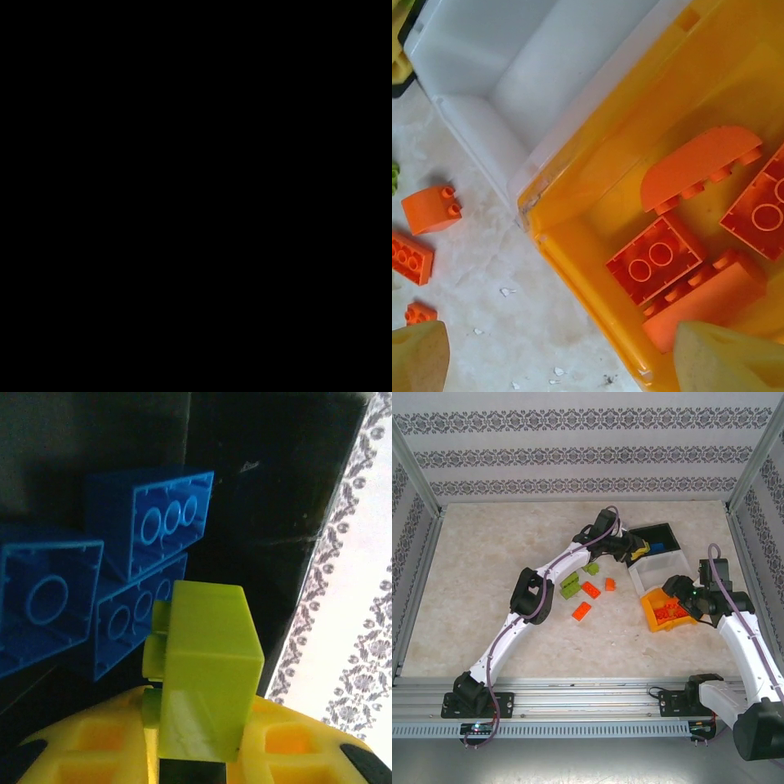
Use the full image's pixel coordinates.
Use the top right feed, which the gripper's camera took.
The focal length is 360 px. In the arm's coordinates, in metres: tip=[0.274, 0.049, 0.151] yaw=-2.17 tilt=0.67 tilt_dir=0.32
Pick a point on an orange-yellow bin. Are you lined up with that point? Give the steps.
Orange-yellow bin: at (741, 62)
Going straight down, the gripper lands at: (677, 255)
Offset right in the picture ≈ 0.027 m
Offset up in the picture ≈ 0.104 m
Picture right, in the arm's axes = (cos(yaw), sin(yaw)) = (cos(-2.17), sin(-2.17)) = (-0.564, -0.826)
Picture up, in the arm's axes = (-sin(yaw), cos(yaw)) = (0.826, -0.564)
Move = offset right × picture right + offset up × picture up = 0.027 × (-0.564, -0.826) + 0.104 × (0.826, -0.564) = (0.071, -0.081) m
Target = tip + move = (0.274, 0.049) + (0.071, -0.081) = (0.345, -0.032) m
Distance to move = √(0.071² + (-0.081)²) = 0.108 m
Lined up (within 0.02 m)? 0.108 ≥ 0.02, so no
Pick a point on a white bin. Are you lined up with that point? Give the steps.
White bin: at (532, 81)
Going straight down, the gripper lands at: (677, 255)
Offset right in the picture ≈ -0.108 m
Offset up in the picture ≈ 0.113 m
Picture right, in the arm's axes = (cos(yaw), sin(yaw)) = (cos(-2.17), sin(-2.17)) = (-0.564, -0.826)
Picture up, in the arm's axes = (-sin(yaw), cos(yaw)) = (0.826, -0.564)
Move = offset right × picture right + offset up × picture up = -0.108 × (-0.564, -0.826) + 0.113 × (0.826, -0.564) = (0.154, 0.025) m
Target = tip + move = (0.274, 0.049) + (0.154, 0.025) = (0.428, 0.074) m
Distance to move = √(0.154² + 0.025²) = 0.156 m
Lined up (within 0.02 m)? 0.156 ≥ 0.02, so no
